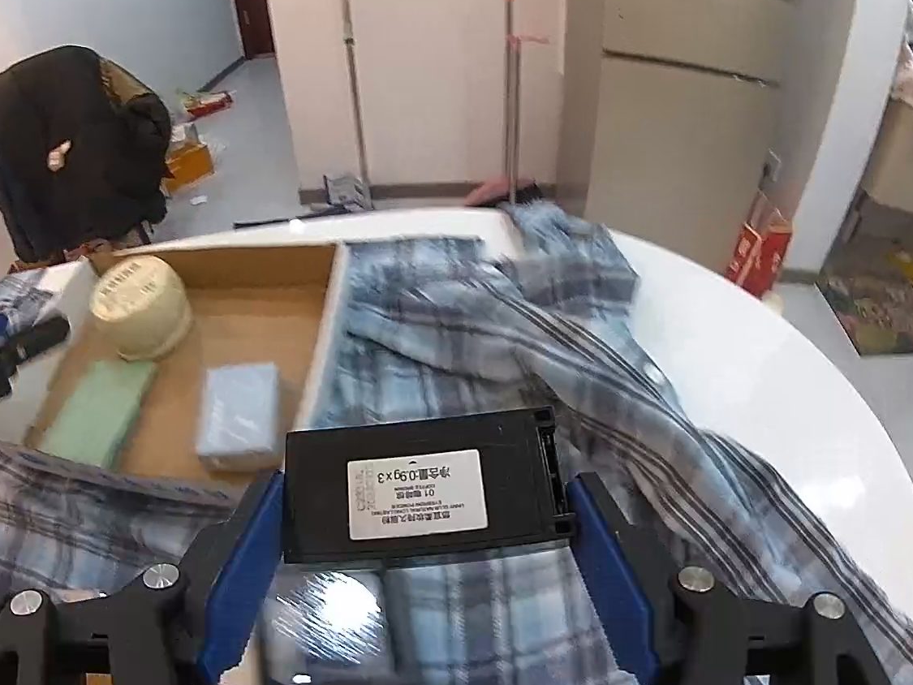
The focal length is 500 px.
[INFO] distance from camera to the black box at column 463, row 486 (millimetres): 111
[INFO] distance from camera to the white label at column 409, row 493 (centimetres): 11.1
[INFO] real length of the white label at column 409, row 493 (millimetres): 31
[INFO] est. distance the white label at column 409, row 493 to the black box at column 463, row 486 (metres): 0.013
